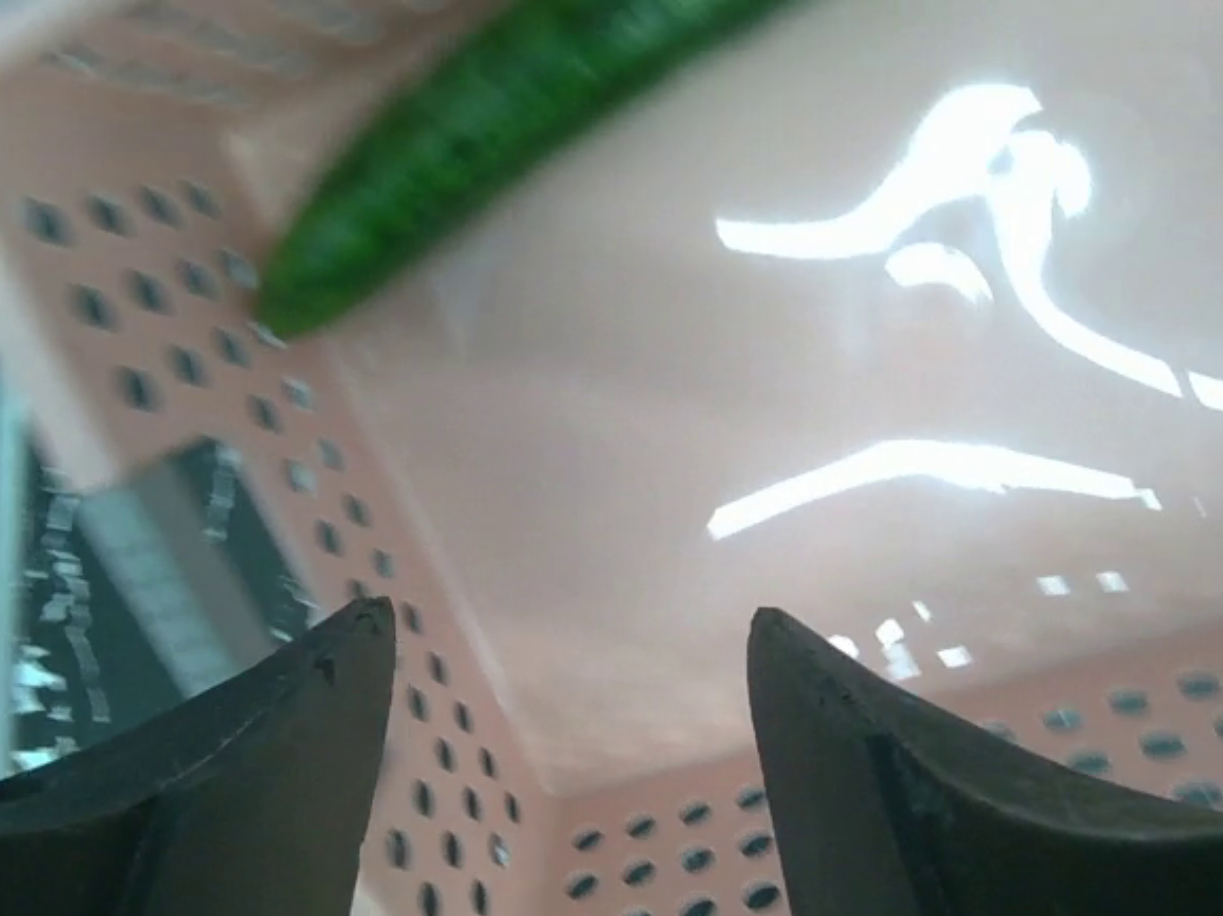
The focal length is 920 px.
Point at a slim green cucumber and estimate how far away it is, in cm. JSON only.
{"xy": [561, 58], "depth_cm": 17.0}
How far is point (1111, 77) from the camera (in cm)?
17.6
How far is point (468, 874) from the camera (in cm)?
20.9
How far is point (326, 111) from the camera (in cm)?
19.7
